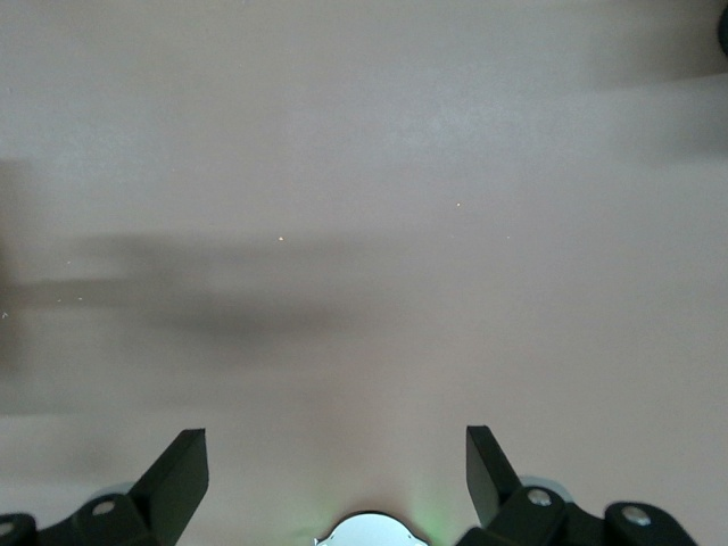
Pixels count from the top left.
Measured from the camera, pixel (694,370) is 634 millimeters away.
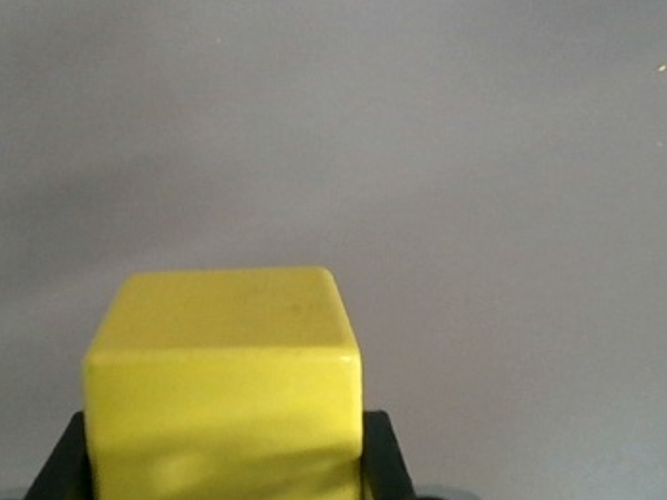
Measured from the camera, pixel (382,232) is 452 millimeters away.
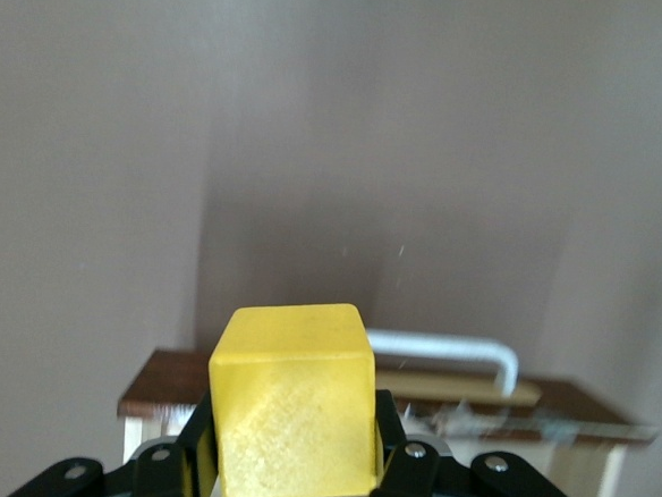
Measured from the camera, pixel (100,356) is 401 millimeters away.
